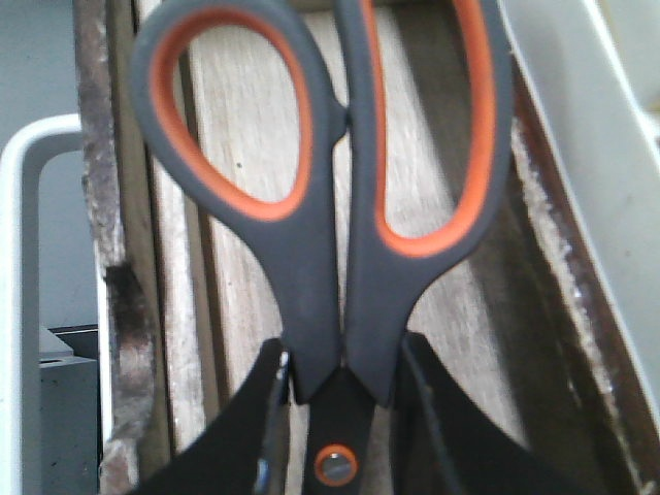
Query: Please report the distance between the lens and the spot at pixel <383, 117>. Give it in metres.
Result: 0.091
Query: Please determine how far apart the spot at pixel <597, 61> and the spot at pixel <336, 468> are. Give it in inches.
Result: 4.0
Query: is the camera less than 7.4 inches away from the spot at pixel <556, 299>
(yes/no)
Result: yes
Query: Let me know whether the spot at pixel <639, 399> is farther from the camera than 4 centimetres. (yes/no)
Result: yes
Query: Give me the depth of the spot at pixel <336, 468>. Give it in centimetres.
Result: 10.3
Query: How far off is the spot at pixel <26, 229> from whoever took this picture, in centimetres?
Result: 15.6
